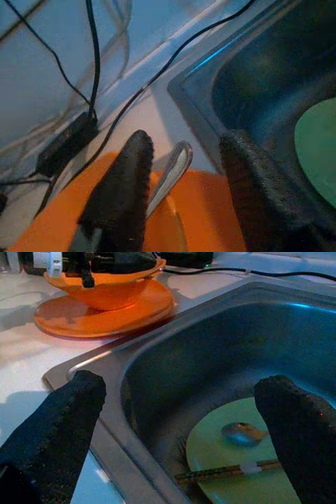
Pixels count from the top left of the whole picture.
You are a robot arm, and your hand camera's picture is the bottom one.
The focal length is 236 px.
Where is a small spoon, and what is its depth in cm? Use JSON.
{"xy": [242, 431], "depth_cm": 35.4}
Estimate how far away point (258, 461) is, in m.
0.328
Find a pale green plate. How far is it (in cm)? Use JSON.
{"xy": [217, 455], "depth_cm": 33.8}
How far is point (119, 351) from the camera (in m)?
0.302
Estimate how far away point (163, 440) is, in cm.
35.9
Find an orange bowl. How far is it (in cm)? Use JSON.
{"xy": [110, 287], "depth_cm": 31.1}
